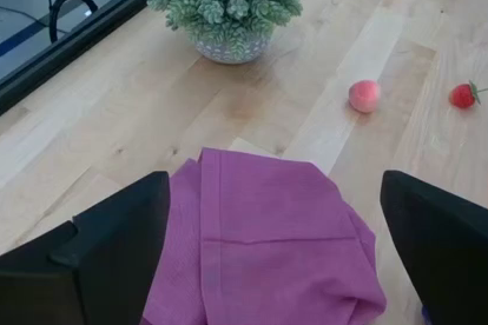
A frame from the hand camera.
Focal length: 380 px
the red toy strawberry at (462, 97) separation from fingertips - 37.9 centimetres
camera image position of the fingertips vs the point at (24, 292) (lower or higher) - higher
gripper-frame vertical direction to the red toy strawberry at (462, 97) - down
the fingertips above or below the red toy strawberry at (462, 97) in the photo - below
